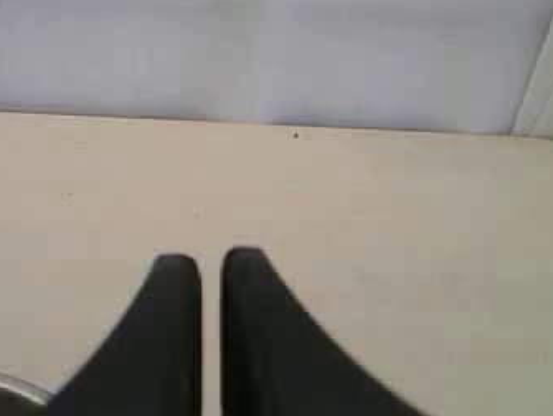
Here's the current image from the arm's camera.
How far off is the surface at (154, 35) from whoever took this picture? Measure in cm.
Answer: 68.4 centimetres
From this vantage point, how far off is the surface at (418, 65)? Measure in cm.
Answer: 73.2 centimetres
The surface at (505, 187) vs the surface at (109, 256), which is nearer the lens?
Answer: the surface at (109, 256)
